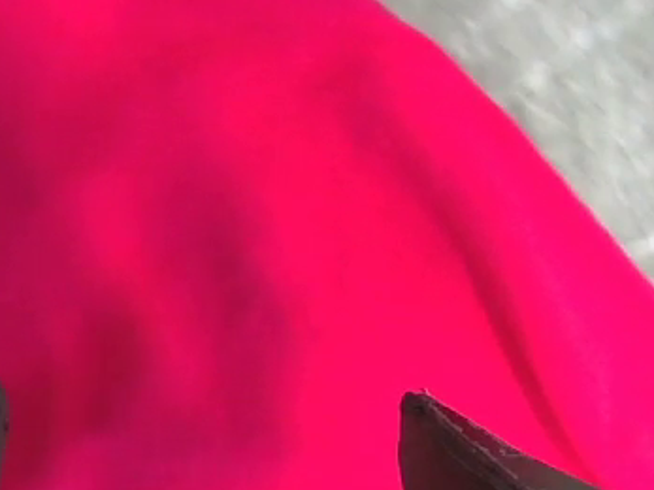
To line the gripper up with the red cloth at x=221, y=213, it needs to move 0.3 centimeters right.
